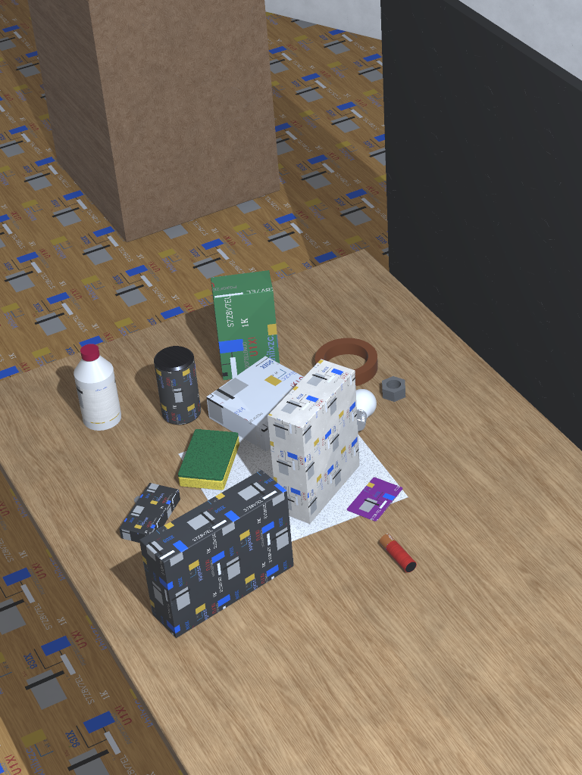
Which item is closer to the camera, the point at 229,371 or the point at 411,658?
the point at 411,658

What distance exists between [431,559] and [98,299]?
6.481 feet

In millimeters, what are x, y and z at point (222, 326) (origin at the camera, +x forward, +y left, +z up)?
(2620, 115, 102)

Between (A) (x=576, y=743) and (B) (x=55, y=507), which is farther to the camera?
(B) (x=55, y=507)

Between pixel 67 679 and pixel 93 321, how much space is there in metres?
1.195

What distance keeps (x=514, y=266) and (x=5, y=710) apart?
1324mm

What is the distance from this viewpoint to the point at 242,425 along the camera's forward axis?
2.550 metres

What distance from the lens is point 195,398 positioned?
258.7 cm

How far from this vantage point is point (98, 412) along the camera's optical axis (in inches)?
101.78

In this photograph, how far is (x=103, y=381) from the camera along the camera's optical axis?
2551mm

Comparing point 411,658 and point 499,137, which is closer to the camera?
point 411,658

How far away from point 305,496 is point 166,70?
199.3 cm

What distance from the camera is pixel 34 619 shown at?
3232 millimetres

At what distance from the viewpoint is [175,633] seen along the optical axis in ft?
7.321

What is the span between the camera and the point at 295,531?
2.392 metres

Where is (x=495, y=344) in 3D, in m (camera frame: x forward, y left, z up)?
(2.763, -0.361, 0.076)

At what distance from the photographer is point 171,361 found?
254.4 centimetres
